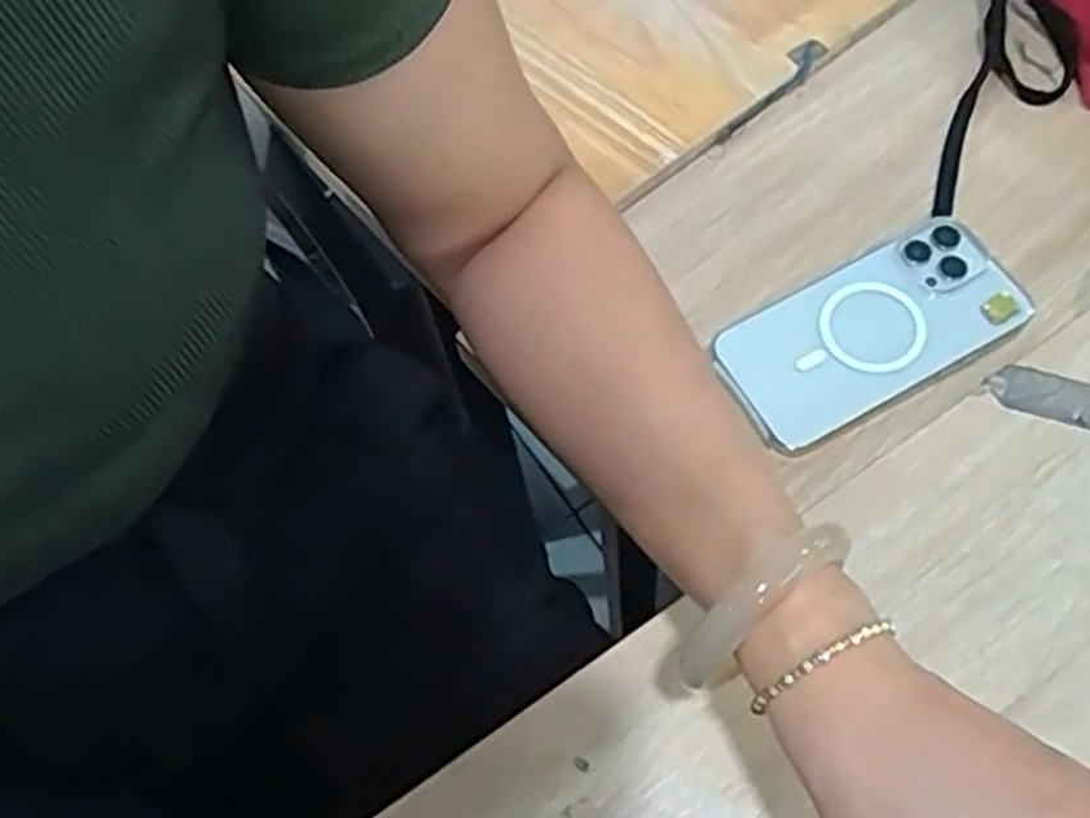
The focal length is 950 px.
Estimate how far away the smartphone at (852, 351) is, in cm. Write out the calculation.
Opposite edges: (743, 405), (997, 261)
Real span across the line of sight: about 15.4 cm
Apparent span = sqrt((997 - 743)^2 + (405 - 261)^2) = 292 px
Depth = focal length * real span / apparent span = 950 * 15.4 / 292 = 50.1 cm
